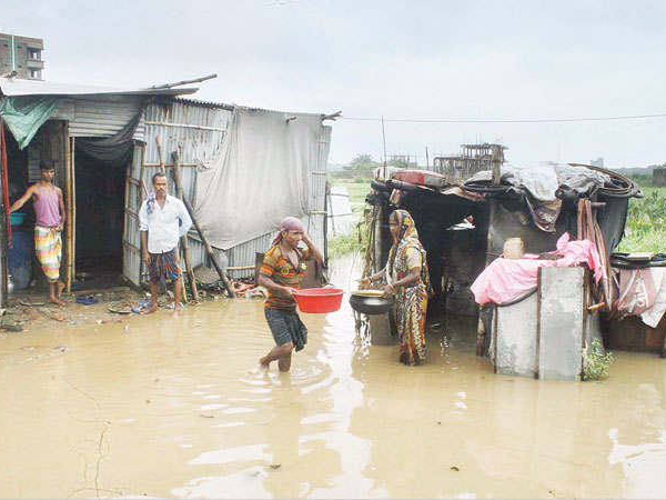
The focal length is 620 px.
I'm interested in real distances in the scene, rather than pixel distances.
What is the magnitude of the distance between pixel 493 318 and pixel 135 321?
4.70m

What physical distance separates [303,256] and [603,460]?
2965mm

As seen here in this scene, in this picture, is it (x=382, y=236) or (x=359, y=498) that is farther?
(x=382, y=236)

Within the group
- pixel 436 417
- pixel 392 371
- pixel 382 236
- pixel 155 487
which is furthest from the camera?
pixel 382 236

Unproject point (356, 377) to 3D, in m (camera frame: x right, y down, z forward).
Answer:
(0.24, 1.29, 6.32)

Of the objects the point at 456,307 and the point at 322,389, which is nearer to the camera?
the point at 322,389

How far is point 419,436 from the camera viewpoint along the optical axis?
15.9 feet

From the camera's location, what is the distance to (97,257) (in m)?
12.5

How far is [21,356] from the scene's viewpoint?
651 cm

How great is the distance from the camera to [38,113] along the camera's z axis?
8002 mm

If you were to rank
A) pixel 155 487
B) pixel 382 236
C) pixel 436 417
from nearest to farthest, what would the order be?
pixel 155 487 < pixel 436 417 < pixel 382 236

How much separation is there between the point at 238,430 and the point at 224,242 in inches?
249

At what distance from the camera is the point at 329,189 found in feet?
43.2

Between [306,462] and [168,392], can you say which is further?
[168,392]

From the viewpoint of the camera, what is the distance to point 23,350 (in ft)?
22.0

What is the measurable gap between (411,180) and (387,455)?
12.7 feet

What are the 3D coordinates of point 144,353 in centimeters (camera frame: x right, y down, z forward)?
(-211, 117, 682)

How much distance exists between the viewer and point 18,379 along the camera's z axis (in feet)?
18.9

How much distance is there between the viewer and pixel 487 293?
257 inches

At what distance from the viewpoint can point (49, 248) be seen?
27.2ft

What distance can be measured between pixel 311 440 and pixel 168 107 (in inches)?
260

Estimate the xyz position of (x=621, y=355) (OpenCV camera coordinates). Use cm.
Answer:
(338, 123, 753)

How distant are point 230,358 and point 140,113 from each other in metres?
4.47
